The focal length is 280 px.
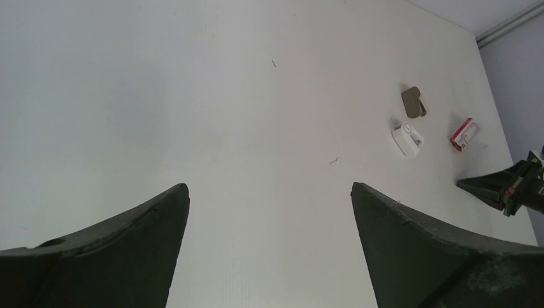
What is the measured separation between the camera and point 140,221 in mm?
94

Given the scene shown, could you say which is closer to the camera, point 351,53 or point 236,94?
point 236,94

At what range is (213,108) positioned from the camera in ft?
1.264

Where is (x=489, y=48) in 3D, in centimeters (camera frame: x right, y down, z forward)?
(66.4, -33.3, 84.3)

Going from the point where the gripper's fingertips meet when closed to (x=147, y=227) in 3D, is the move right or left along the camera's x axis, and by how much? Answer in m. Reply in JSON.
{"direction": "left", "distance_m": 0.043}

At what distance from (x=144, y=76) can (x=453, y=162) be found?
2.070ft

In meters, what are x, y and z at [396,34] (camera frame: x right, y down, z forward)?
(0.285, -0.285, 0.643)

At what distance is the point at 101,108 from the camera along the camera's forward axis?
1.054ft

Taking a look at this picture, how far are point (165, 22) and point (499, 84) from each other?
927mm

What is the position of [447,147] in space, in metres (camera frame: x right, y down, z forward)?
(0.386, -0.021, 0.612)

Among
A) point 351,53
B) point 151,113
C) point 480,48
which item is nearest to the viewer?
point 151,113

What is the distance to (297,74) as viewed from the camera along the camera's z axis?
0.473 metres

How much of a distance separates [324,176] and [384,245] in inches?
13.17

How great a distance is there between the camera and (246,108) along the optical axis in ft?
1.343

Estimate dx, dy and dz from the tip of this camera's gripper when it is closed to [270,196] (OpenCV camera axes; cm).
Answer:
(-0.3, 3.8, 23.9)

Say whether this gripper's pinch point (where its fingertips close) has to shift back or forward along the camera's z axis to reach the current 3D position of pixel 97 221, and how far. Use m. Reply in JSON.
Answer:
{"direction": "forward", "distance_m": 0.141}

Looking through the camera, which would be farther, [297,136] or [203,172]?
[297,136]

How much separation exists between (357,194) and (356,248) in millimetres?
327

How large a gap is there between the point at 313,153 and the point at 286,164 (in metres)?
0.055

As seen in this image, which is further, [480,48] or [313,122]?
[480,48]

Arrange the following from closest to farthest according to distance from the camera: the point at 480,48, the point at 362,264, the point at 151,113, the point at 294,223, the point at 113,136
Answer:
the point at 113,136
the point at 151,113
the point at 294,223
the point at 362,264
the point at 480,48

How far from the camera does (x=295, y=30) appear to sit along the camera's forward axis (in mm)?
499

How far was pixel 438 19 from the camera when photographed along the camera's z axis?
0.765 meters

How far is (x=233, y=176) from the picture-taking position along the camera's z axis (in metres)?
0.372

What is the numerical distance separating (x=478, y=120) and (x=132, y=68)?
79.6 cm

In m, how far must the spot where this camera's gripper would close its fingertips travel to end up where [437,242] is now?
0.089

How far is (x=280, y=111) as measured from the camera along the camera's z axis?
434 millimetres
